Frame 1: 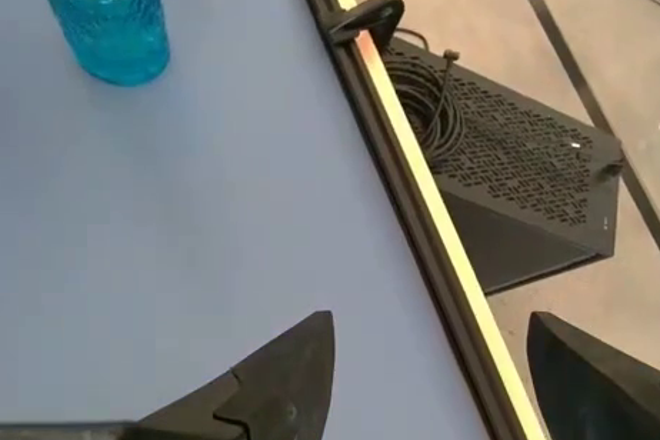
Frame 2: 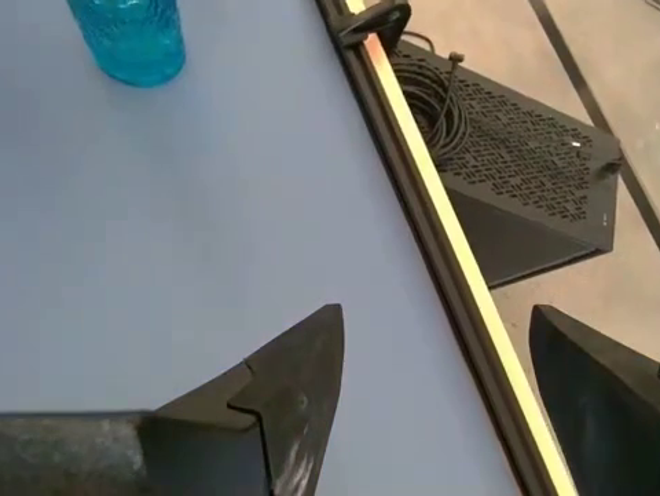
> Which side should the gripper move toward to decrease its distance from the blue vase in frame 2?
left
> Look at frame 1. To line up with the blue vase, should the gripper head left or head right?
left
